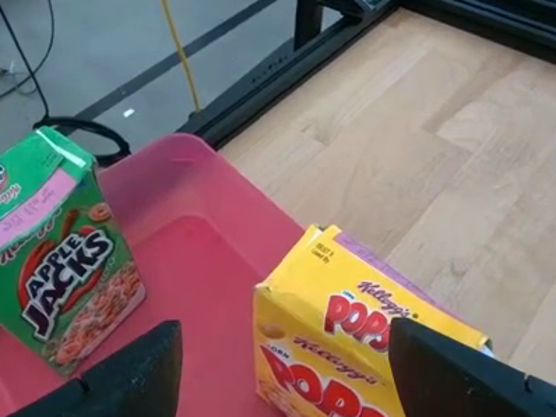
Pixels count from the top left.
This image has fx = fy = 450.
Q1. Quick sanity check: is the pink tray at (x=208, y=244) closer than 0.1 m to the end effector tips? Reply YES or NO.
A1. NO

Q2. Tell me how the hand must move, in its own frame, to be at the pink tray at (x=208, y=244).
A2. left 0.034 m, down 0.044 m, forward 0.200 m

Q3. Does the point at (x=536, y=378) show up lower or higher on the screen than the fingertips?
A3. lower

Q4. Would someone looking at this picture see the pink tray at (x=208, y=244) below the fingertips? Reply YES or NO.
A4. NO

